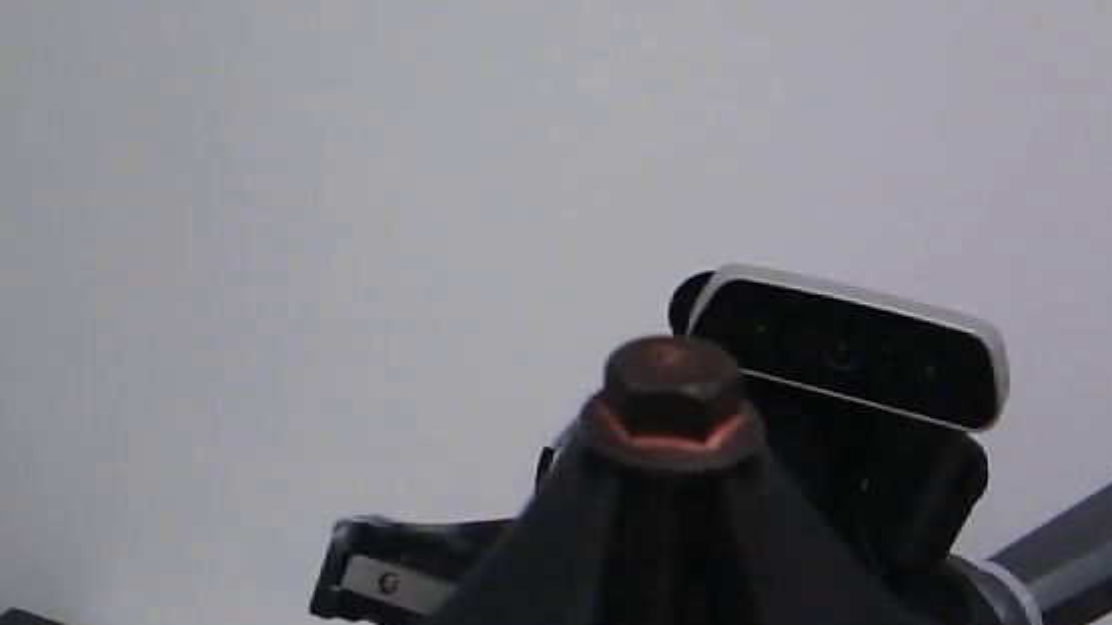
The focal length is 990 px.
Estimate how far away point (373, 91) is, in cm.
67.1
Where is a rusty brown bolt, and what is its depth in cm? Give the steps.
Location: (670, 385)
Edges: (605, 381), (745, 394)
Apparent size = √((745 − 605)² + (394 − 381)²) = 141 px
Physical size ≈ 1.6 cm
Distance from the camera = focal length × physical size ÷ apparent size = 990 × 1.6 ÷ 141 = 11.2 cm
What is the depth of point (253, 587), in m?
0.74
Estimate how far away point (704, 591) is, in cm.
10.3
